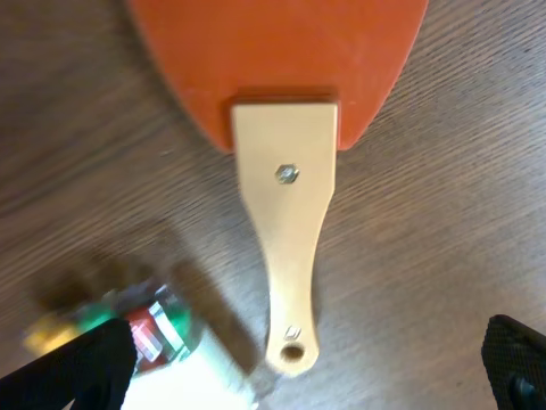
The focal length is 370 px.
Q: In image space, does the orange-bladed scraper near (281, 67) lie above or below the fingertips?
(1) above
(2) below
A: 1
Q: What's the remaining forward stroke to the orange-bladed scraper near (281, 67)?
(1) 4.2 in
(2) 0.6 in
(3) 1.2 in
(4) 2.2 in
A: 4
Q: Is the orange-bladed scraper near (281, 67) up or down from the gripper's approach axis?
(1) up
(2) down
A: 1
